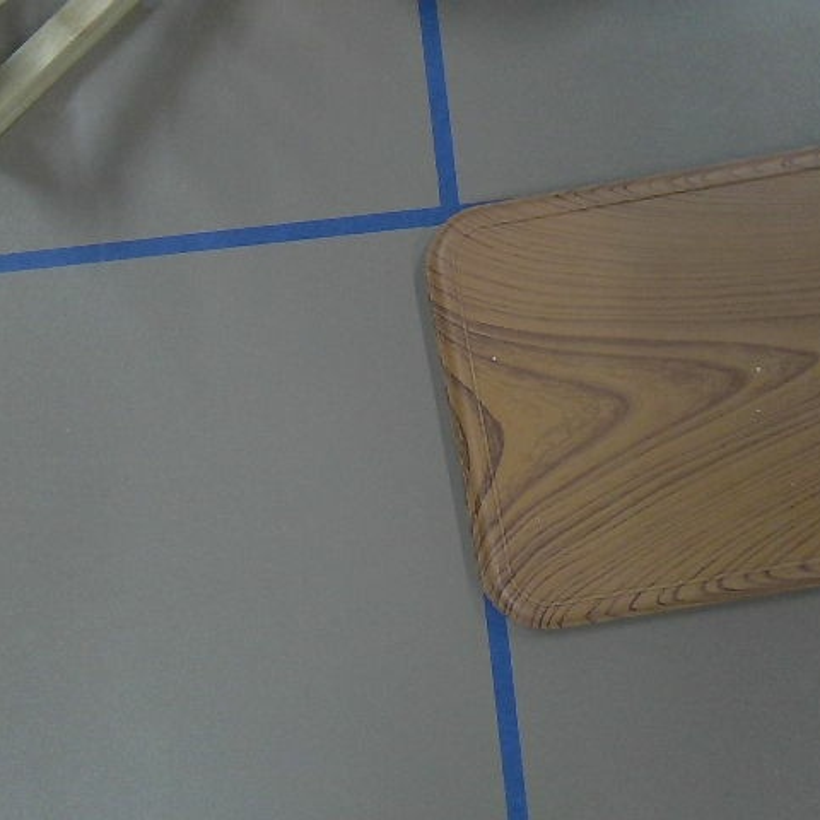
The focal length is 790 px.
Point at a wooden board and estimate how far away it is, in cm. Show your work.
Pixel: (670, 349)
Opposite edges: (658, 177), (730, 598)
Size in the image = √((730 - 658)² + (598 - 177)²) = 427 px
True size ≈ 21.4 cm
Depth = focal length × true size / size in the image = 790 × 21.4 / 427 = 39.6 cm
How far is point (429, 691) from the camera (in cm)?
39.9
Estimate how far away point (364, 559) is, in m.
0.41
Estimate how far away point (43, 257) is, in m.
0.43
